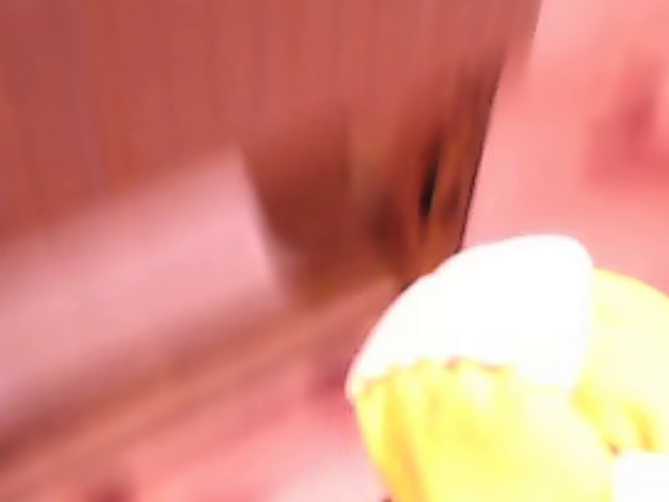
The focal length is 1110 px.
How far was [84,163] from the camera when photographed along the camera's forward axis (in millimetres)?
183

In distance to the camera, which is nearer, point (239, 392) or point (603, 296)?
point (603, 296)

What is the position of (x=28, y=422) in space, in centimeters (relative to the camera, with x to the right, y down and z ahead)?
(-7.3, 4.1, 28.3)

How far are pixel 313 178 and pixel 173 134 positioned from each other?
0.397ft

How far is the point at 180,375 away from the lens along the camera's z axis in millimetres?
296

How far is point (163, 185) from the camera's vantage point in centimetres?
19.9

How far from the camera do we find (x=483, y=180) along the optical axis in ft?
1.169

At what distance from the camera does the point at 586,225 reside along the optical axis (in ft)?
1.143

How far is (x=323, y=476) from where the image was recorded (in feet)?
0.977

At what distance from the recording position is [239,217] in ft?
0.988

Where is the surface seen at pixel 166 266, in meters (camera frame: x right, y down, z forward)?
(-0.043, 0.004, 0.294)

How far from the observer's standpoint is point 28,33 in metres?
0.156

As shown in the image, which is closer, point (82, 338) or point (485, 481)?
point (485, 481)

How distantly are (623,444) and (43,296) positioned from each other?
22.1 cm

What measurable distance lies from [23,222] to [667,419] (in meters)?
0.128

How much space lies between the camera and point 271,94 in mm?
194

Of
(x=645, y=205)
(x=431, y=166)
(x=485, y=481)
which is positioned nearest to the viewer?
(x=485, y=481)

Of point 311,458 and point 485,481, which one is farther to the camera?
point 311,458

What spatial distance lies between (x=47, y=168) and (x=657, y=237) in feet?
0.732

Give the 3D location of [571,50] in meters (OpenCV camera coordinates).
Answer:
(0.085, -0.073, 0.392)

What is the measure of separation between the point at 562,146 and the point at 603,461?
0.964 feet

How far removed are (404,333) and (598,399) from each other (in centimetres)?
1.7

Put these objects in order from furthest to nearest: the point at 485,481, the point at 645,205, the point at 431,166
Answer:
the point at 645,205 > the point at 431,166 > the point at 485,481
